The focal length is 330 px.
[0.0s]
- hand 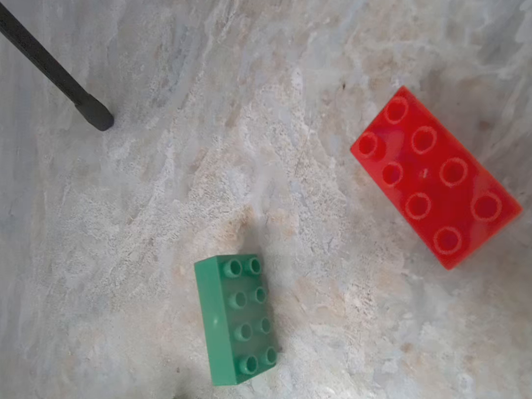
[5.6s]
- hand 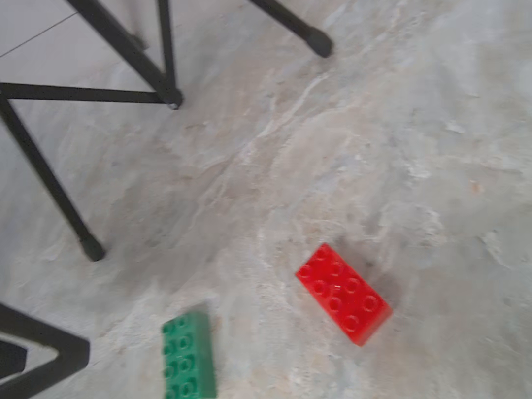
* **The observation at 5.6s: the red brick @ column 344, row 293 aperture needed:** 3.1 centimeters
